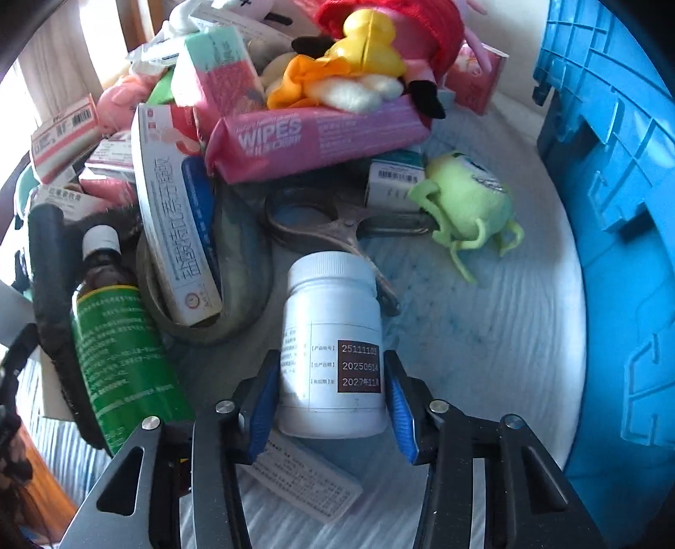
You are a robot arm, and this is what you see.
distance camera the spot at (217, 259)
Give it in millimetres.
about 119 millimetres
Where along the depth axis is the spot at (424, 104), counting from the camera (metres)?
about 0.124 metres
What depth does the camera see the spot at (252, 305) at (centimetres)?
about 12.5 centimetres
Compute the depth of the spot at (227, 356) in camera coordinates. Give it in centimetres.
about 13.3 centimetres
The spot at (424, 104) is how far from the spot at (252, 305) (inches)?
about 6.1 inches
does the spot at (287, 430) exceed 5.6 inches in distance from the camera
nope
